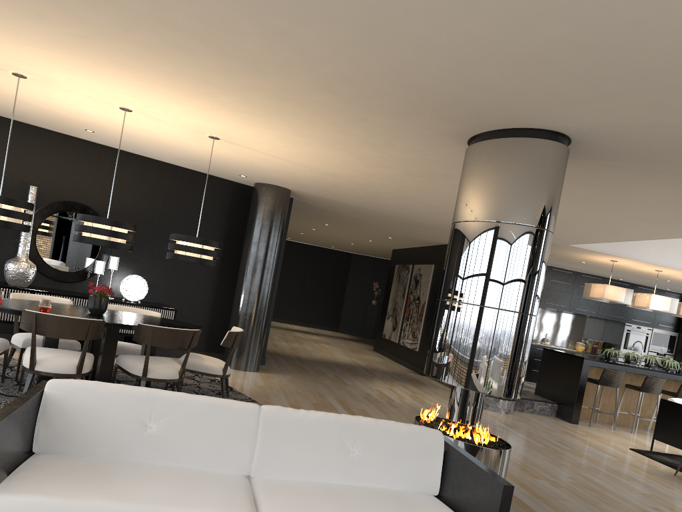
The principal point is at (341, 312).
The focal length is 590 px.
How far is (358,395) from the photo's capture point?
27.3ft

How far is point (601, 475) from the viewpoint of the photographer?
20.3ft

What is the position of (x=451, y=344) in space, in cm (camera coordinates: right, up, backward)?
(80, -23, -427)

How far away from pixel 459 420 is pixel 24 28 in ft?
13.2

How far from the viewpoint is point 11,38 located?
413cm

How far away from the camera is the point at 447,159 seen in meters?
5.26

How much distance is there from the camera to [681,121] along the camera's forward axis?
341 centimetres

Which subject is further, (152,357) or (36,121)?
(36,121)

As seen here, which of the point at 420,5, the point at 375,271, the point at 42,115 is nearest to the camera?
the point at 420,5

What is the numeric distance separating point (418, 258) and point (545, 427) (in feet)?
19.3

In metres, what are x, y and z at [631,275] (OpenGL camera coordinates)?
(5.73, 0.72, -11.61)

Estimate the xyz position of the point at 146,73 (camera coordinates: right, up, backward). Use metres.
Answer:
(-1.45, 1.77, -4.37)

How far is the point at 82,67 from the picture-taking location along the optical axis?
451 centimetres

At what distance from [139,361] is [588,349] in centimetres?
1097

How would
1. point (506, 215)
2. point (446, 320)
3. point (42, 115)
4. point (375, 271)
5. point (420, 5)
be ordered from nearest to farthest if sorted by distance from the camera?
point (420, 5) < point (506, 215) < point (446, 320) < point (42, 115) < point (375, 271)

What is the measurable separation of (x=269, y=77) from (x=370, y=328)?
628 inches

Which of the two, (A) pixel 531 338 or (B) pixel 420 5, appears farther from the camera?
(A) pixel 531 338

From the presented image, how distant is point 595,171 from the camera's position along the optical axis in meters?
4.78

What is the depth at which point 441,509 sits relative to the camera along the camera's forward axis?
2732 millimetres

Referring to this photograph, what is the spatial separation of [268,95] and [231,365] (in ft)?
16.3

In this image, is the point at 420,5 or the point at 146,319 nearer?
the point at 420,5

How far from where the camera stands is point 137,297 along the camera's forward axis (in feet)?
25.3

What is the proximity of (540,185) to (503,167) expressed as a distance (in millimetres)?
285
